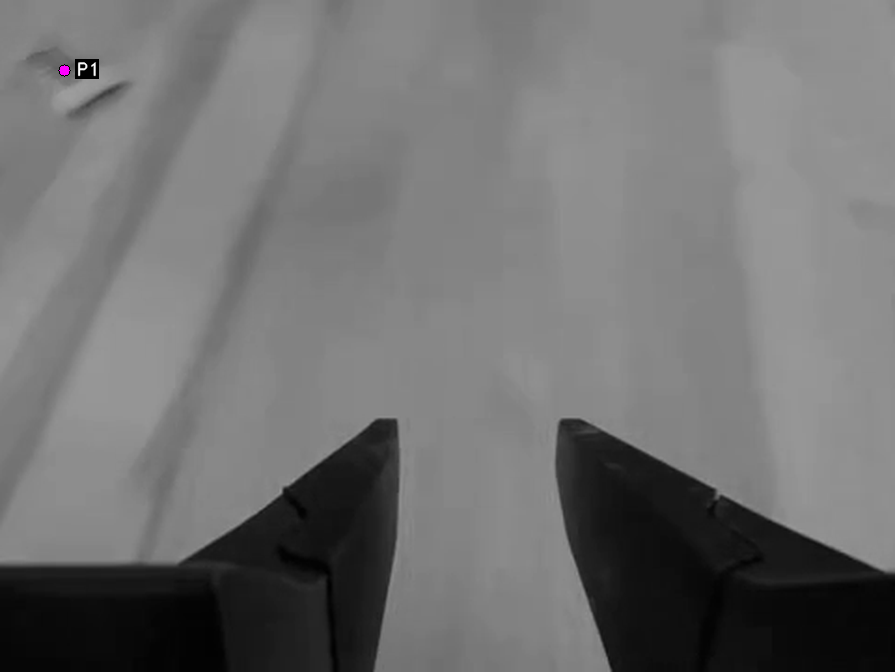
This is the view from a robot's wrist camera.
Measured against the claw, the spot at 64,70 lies left.
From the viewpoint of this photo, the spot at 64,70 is 27.5 centimetres away.
